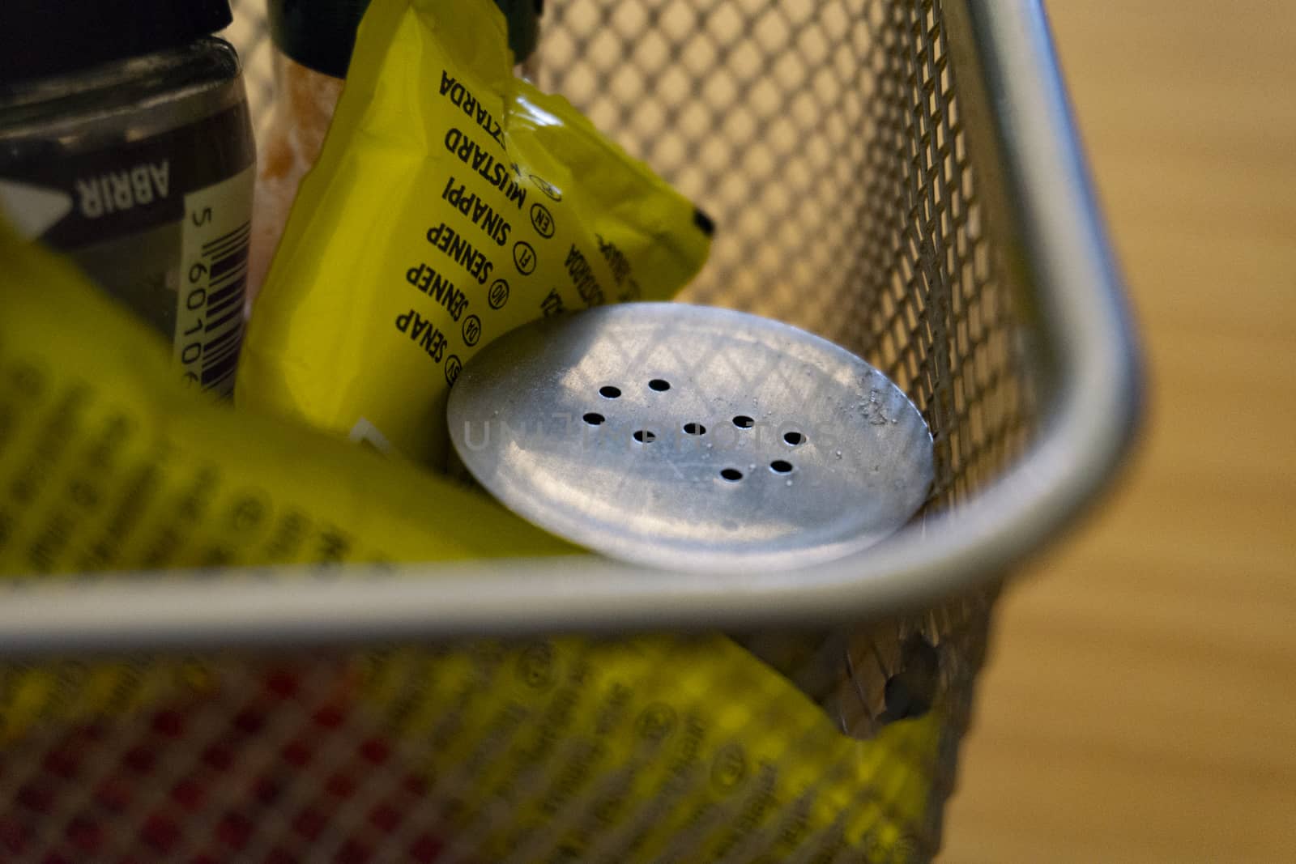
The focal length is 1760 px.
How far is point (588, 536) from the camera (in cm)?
15.4
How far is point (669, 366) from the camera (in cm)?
18.4
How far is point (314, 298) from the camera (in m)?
0.170
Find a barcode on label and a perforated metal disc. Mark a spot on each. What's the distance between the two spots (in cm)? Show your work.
Barcode on label: pixel (213, 283), depth: about 17.2 cm
Perforated metal disc: pixel (690, 436), depth: about 17.1 cm
Difference in the image plane: about 4.9 cm
Depth difference = 17.2 - 17.1 = 0.1 cm
Straight-line distance = sqrt(difference in the image plane^2 + depth difference^2) = sqrt(4.9^2 + 0.1^2) = 4.9 cm
